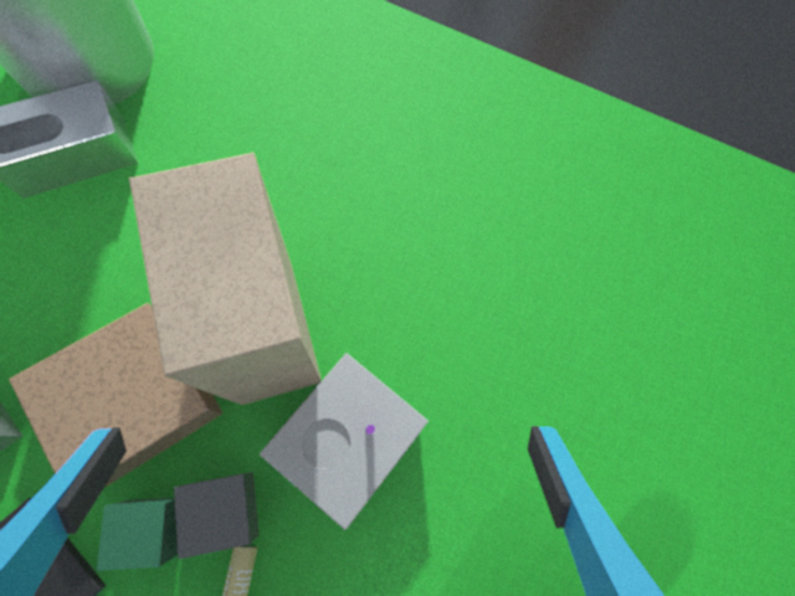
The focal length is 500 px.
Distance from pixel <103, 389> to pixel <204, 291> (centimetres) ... 14.6 cm
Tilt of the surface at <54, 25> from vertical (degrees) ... 1 degree
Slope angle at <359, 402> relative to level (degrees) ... 0 degrees
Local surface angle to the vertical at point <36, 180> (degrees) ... 0 degrees
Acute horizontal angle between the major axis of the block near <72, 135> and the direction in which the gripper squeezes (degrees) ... 23 degrees
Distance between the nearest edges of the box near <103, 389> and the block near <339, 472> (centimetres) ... 4.3 cm
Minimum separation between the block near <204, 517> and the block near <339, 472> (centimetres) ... 1.6 cm
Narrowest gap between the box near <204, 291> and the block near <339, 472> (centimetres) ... 0.5 cm
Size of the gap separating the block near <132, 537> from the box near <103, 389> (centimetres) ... 1.5 cm
